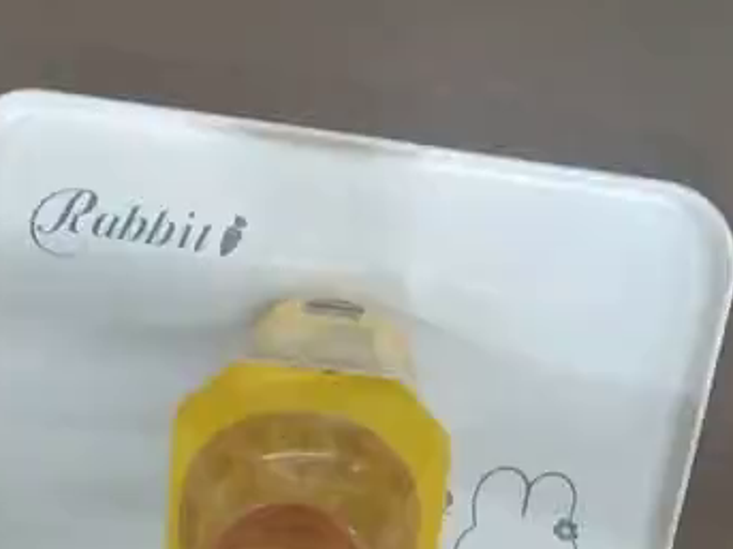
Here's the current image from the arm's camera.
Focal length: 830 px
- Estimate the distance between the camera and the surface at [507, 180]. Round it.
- 33 cm
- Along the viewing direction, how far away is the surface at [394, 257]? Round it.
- 33 cm
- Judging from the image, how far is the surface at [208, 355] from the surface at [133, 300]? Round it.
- 4 cm
